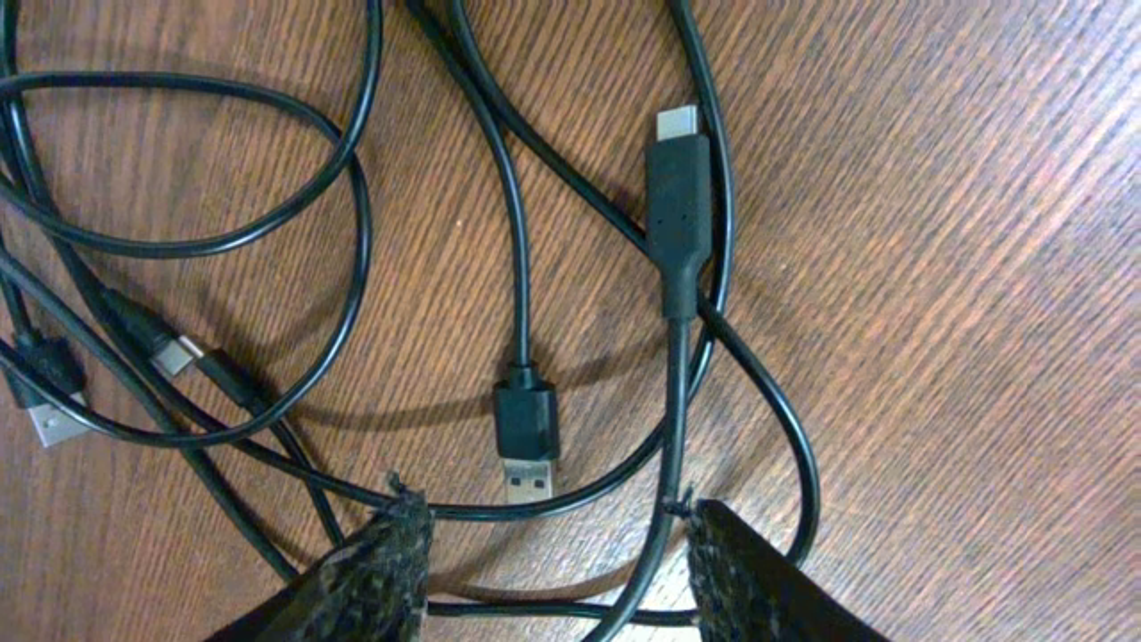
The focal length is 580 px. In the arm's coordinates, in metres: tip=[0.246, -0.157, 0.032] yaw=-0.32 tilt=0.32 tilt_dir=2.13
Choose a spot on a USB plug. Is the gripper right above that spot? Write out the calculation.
USB plug: pixel (526, 437)
Going straight down, the gripper lands at: (611, 426)
Gap right in the picture ≈ -0.018 m
Gap up in the picture ≈ -0.001 m
Picture right, in the arm's axes = (cos(yaw), sin(yaw)) = (cos(-0.32), sin(-0.32)) = (0.949, -0.315)
Picture up, in the arm's axes = (-sin(yaw), cos(yaw)) = (0.315, 0.949)
Move = gap right × picture right + gap up × picture up = -0.018 × (0.949, -0.315) + (-0.001) × (0.315, 0.949) = (-0.017, 0.005) m
Goal = tip + move = (0.246, -0.157) + (-0.017, 0.005) = (0.229, -0.152) m
Length of the move = √((-0.017)² + 0.005²) = 0.018 m
Lined up (within 0.02 m)? 0.018 < 0.02, so yes
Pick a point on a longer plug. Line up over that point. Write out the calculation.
Longer plug: pixel (678, 179)
Going straight down, the gripper lands at: (611, 426)
Gap right in the picture ≈ 0.012 m
Gap up in the picture ≈ 0.055 m
Picture right, in the arm's axes = (cos(yaw), sin(yaw)) = (cos(-0.32), sin(-0.32)) = (0.949, -0.315)
Picture up, in the arm's axes = (-sin(yaw), cos(yaw)) = (0.315, 0.949)
Move = gap right × picture right + gap up × picture up = 0.012 × (0.949, -0.315) + 0.055 × (0.315, 0.949) = (0.029, 0.048) m
Goal = tip + move = (0.246, -0.157) + (0.029, 0.048) = (0.275, -0.109) m
Length of the move = √(0.029² + 0.048²) = 0.056 m
Lined up to begin with (within 0.02 m)? 0.056 ≥ 0.02, so no
